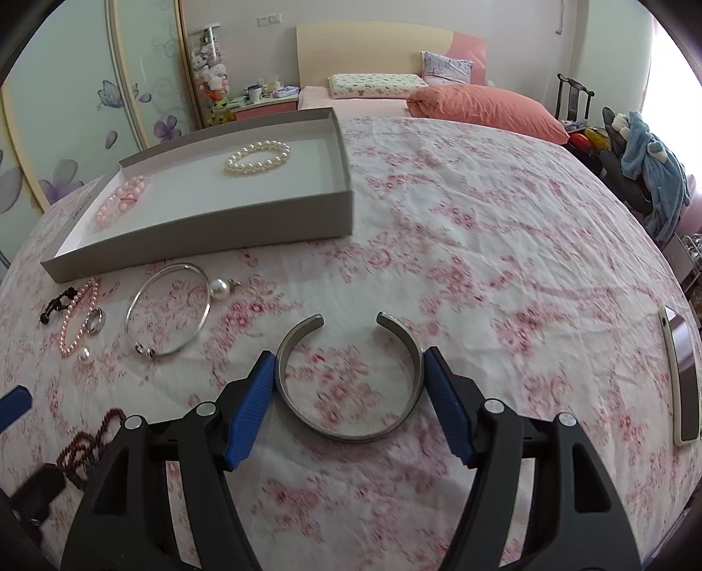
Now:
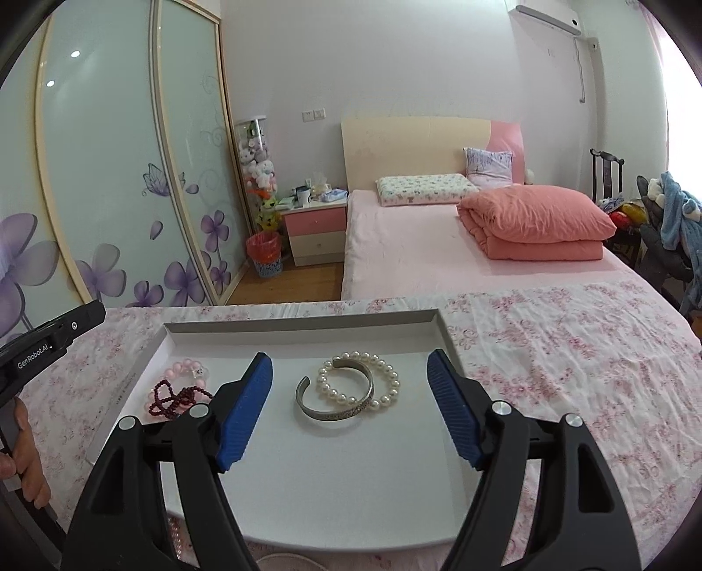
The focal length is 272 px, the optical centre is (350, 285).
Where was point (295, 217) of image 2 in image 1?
[246, 113]
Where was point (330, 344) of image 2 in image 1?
[245, 141]
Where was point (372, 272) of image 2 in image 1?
hidden
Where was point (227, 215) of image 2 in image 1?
[179, 119]
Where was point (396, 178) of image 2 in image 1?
[349, 75]
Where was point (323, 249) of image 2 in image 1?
hidden
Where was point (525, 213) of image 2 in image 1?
[470, 103]
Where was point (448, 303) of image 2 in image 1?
[352, 119]
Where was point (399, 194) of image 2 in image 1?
[349, 87]
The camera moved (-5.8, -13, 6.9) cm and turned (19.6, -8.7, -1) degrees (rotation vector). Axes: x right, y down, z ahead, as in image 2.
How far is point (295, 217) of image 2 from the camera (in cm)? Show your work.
Same point in image 1: (246, 113)
Lens distortion: too large to triangulate
Estimated depth ≈ 182.4 cm
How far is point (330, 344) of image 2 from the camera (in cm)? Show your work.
Same point in image 1: (245, 141)
Lens distortion: too large to triangulate
Estimated depth ≈ 26.8 cm
